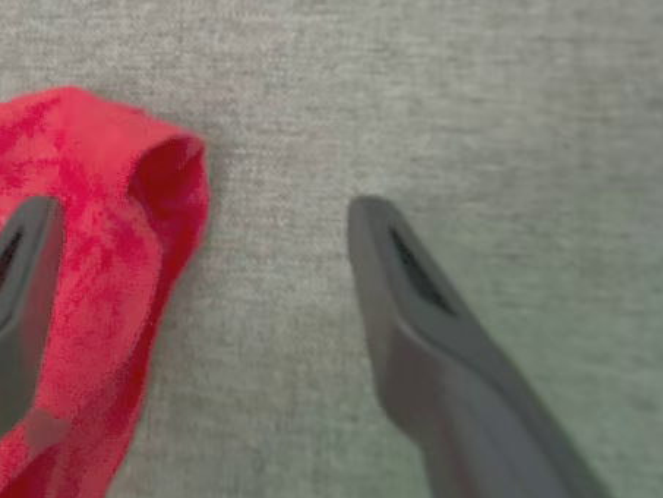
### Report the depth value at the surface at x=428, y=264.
About 9.5 cm from the camera.

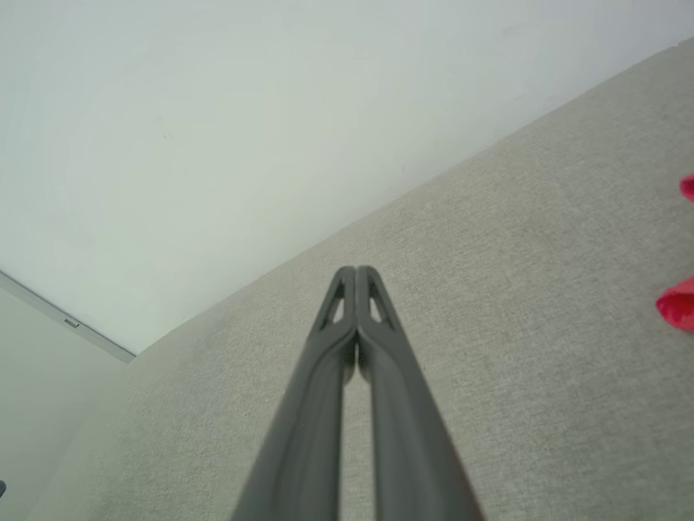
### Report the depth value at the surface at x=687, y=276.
About 17.6 cm from the camera.

